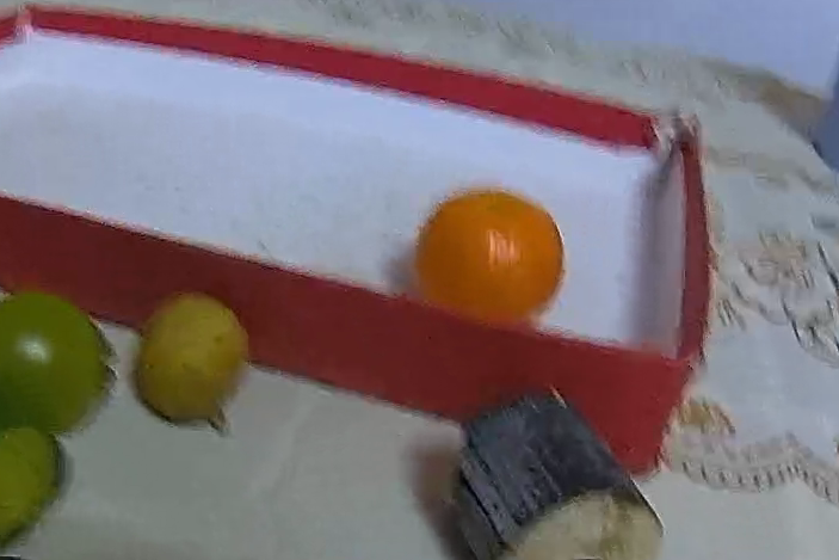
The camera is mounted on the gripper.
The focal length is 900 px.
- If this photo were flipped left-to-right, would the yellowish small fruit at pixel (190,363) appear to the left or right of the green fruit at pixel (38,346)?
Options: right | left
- left
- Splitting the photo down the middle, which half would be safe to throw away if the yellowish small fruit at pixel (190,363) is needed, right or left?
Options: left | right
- right
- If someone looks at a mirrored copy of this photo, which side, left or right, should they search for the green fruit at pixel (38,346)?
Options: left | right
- right
